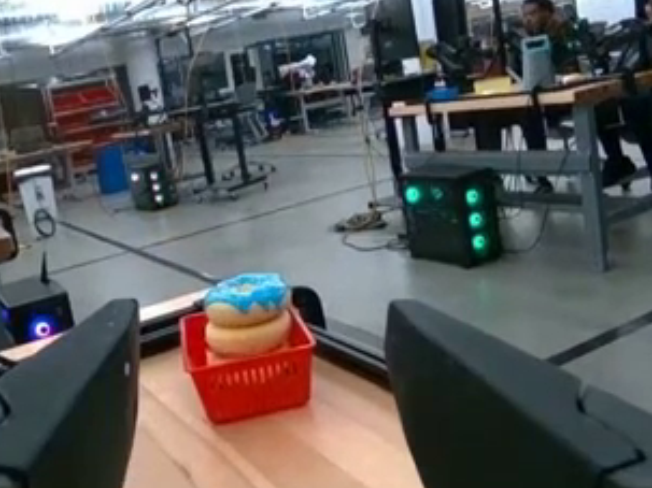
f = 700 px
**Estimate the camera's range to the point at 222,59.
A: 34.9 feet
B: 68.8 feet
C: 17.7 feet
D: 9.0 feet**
C

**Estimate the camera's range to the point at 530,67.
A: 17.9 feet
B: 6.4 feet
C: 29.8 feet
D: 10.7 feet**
D

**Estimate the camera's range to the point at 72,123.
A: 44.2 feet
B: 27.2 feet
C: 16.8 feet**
C

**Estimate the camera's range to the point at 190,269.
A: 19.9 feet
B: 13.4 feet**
B

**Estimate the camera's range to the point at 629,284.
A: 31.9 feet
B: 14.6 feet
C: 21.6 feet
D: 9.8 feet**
D

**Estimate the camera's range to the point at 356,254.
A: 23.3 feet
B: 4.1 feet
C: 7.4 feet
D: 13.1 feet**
D

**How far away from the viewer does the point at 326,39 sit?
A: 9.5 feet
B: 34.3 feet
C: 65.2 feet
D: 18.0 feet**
D

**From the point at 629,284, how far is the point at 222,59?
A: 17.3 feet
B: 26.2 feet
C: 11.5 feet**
C

